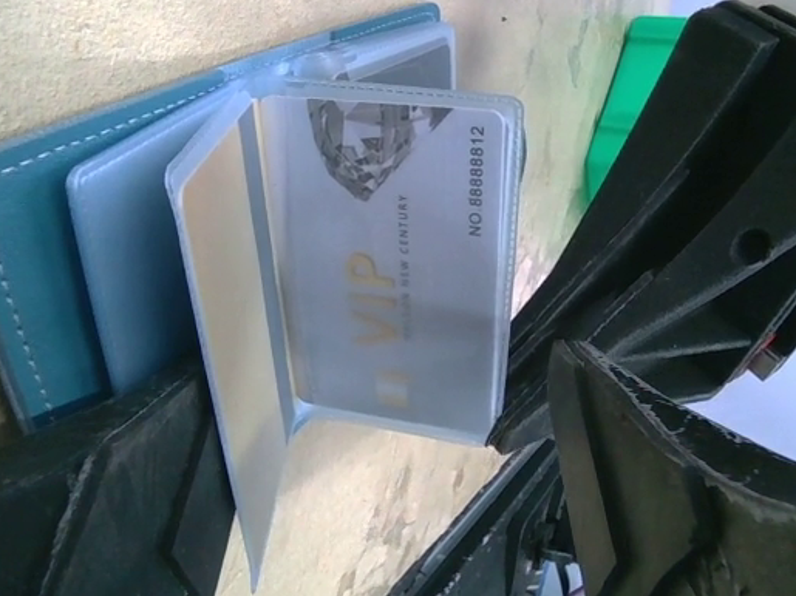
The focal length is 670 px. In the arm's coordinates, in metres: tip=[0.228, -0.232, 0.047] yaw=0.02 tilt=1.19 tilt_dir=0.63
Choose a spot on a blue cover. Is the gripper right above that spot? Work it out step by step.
Blue cover: at (2, 198)
Where the gripper would land: (299, 327)
Error right in the image ~ -0.063 m
Error up in the image ~ 0.044 m
Image right, in the arm's axes = (cos(yaw), sin(yaw)) = (cos(0.02), sin(0.02)) = (1.000, 0.020)
Image up, in the arm's axes = (-sin(yaw), cos(yaw)) = (-0.020, 1.000)
Move = error right * image right + error up * image up = -0.063 * (1.000, 0.020) + 0.044 * (-0.020, 1.000) = (-0.064, 0.043) m
Target = tip + move = (0.228, -0.232) + (-0.064, 0.043) = (0.164, -0.189) m
Length of the move = sqrt((-0.064)**2 + 0.043**2) = 0.077 m
Lined up (within 0.02 m)? 0.077 >= 0.02, so no
